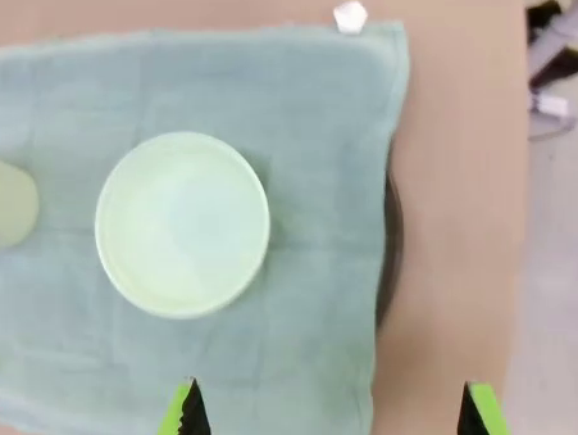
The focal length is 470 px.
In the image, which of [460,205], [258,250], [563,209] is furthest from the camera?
[563,209]

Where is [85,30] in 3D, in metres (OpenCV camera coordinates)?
(-0.182, -0.168, 0.366)

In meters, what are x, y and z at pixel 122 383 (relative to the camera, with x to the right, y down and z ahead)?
(-0.126, 0.120, 0.317)

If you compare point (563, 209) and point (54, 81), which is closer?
point (54, 81)

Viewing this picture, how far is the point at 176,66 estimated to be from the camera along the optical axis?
333mm

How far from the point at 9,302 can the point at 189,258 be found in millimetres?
175

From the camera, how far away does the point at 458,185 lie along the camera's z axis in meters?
0.319

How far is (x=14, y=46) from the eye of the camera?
37.6 cm

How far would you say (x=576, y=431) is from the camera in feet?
3.567

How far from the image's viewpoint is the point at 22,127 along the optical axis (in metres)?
0.355

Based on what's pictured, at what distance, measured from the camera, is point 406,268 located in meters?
0.318

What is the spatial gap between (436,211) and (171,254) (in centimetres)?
18.8

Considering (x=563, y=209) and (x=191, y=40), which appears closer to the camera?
(x=191, y=40)

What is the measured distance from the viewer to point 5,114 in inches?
14.03

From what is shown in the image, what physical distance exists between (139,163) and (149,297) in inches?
3.38

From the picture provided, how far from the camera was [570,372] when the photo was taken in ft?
3.638

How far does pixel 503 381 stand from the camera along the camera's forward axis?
30.3 centimetres

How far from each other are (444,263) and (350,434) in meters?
0.136

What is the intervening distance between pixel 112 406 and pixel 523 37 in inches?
16.88

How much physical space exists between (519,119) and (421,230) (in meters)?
0.117

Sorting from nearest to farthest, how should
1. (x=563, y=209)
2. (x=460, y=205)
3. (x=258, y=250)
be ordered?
(x=258, y=250) < (x=460, y=205) < (x=563, y=209)

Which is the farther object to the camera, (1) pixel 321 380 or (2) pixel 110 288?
(2) pixel 110 288

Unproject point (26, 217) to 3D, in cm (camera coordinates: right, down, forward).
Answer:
(-20.8, -0.4, 33.0)
